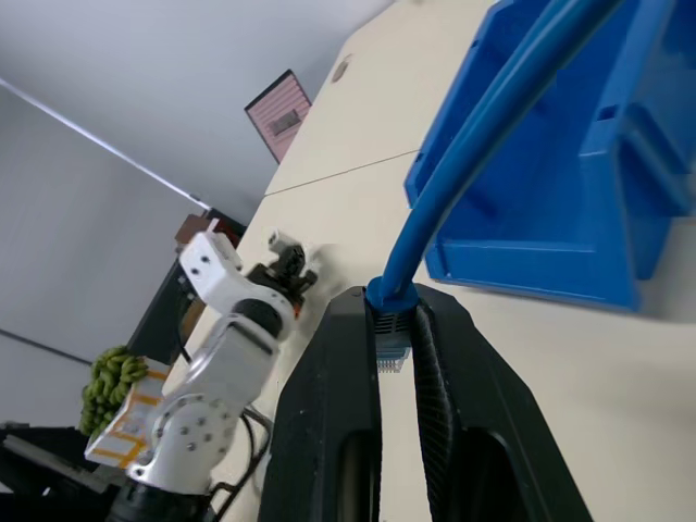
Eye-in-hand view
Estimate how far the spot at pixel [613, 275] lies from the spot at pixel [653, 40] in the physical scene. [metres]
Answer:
The segment joining the spot at pixel [653, 40] and the spot at pixel [613, 275] has a length of 0.089 m.
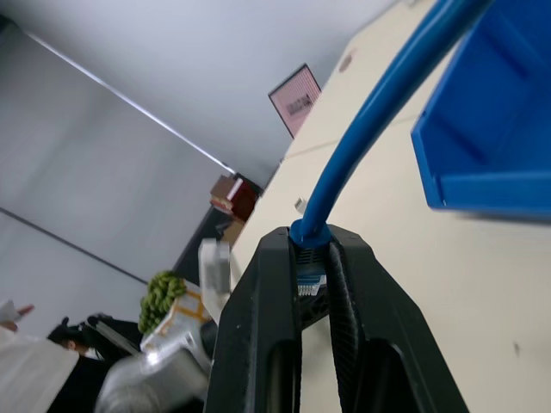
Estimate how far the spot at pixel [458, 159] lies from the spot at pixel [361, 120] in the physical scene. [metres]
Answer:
The segment joining the spot at pixel [361, 120] and the spot at pixel [458, 159] has a length of 0.228 m.
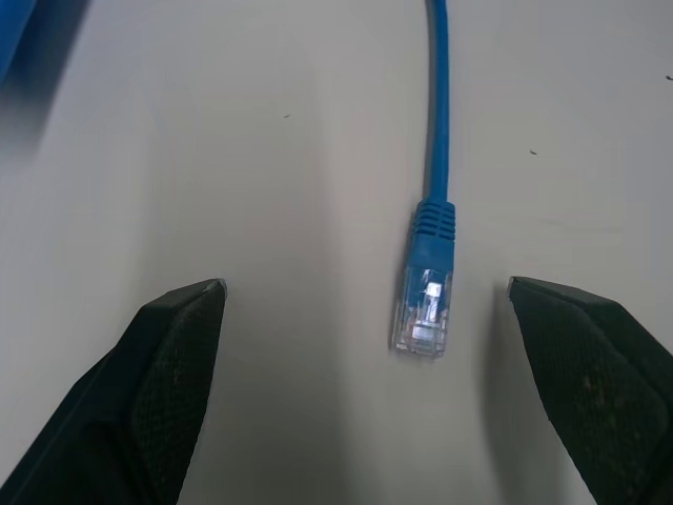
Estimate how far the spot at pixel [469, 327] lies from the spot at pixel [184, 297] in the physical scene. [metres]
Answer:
The segment joining the spot at pixel [184, 297] and the spot at pixel [469, 327] has a length of 0.066 m.
